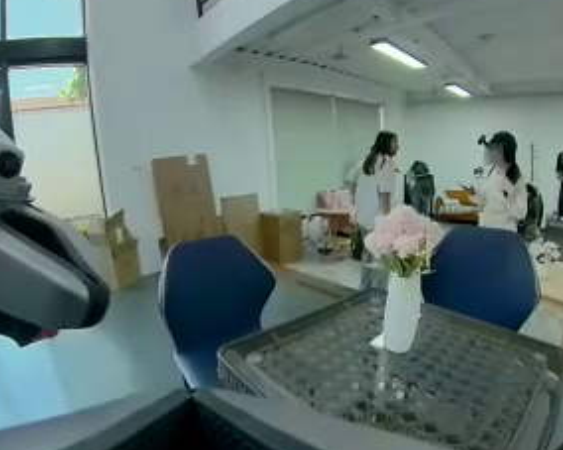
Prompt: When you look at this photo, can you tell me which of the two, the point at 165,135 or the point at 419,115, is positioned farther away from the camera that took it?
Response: the point at 419,115

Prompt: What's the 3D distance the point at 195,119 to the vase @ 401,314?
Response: about 3.43 meters

